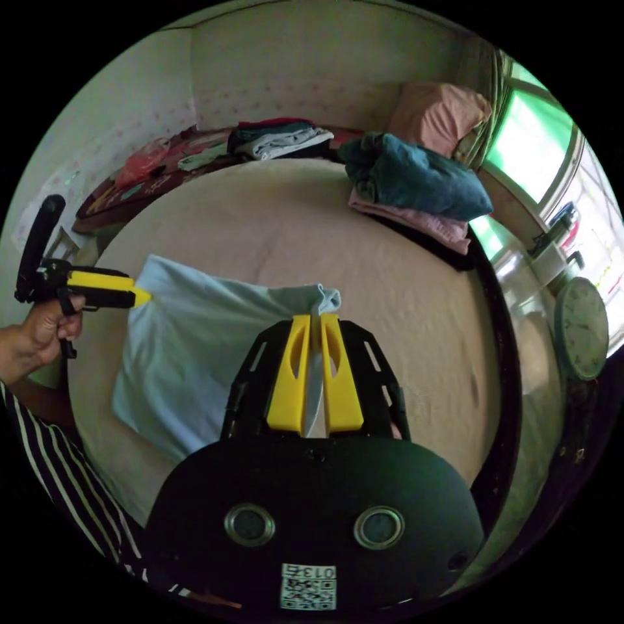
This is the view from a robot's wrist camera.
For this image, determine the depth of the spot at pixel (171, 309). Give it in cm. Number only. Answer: 22.8
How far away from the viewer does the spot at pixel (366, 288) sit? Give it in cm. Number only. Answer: 28.0
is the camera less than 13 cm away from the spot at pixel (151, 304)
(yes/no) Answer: no
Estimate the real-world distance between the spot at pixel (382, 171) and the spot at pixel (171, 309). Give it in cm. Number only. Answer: 42.2
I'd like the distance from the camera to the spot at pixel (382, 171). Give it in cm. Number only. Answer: 24.9
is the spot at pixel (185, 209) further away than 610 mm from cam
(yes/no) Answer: no
